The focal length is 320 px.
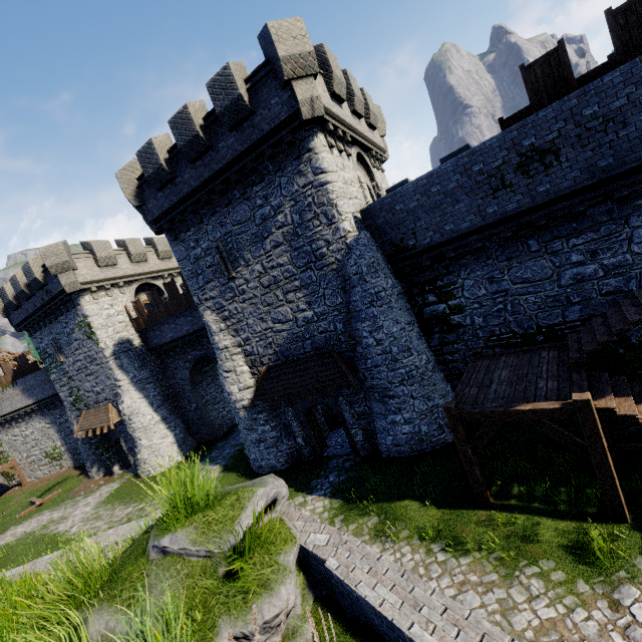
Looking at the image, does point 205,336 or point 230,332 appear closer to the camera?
point 230,332

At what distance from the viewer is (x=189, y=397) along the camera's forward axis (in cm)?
2519

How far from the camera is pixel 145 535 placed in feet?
17.7

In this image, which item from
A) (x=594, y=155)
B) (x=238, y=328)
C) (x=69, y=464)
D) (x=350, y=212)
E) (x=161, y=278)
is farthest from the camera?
(x=69, y=464)

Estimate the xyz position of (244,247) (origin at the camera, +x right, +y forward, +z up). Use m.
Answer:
(-3.59, 15.03, 3.45)

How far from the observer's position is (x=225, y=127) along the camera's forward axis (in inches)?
520

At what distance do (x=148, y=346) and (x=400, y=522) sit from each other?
865 inches

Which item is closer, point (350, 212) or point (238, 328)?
point (350, 212)

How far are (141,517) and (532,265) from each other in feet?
73.7

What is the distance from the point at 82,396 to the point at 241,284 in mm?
19812

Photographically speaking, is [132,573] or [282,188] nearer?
[132,573]

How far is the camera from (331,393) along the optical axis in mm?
13758

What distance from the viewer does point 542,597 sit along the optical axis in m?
6.78

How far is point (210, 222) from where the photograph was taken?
15.5 m

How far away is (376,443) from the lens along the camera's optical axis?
1488cm

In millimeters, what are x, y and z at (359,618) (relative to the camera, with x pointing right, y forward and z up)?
(457, 3799, -3520)

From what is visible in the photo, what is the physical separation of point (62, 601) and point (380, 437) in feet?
37.5

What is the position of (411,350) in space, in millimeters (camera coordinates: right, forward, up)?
(3553, 12562, -1158)

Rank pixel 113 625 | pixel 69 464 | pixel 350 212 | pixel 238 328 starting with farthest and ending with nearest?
1. pixel 69 464
2. pixel 238 328
3. pixel 350 212
4. pixel 113 625

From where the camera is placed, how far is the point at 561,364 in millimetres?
9172

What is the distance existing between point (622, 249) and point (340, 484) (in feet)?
42.3

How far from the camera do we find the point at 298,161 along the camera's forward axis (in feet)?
41.9

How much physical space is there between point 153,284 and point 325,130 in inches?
817
